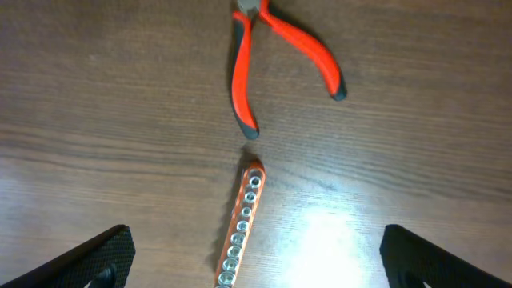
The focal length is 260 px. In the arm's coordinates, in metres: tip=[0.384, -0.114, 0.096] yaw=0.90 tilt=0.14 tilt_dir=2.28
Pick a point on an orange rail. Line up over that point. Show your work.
Orange rail: pixel (240, 232)
Going straight down, the gripper lands at: (250, 148)
Gap right in the picture ≈ -0.008 m
Gap up in the picture ≈ -0.065 m
Picture right, in the arm's axes = (cos(yaw), sin(yaw)) = (cos(0.90), sin(0.90)) = (0.622, 0.783)
Picture up, in the arm's axes = (-sin(yaw), cos(yaw)) = (-0.783, 0.622)
Move = gap right * picture right + gap up * picture up = -0.008 * (0.622, 0.783) + (-0.065) * (-0.783, 0.622) = (0.046, -0.047) m
Target = tip + move = (0.384, -0.114) + (0.046, -0.047) = (0.430, -0.161) m
Length of the move = sqrt(0.046^2 + (-0.047)^2) = 0.066 m
Already lined up (within 0.02 m)? 0.066 >= 0.02, so no
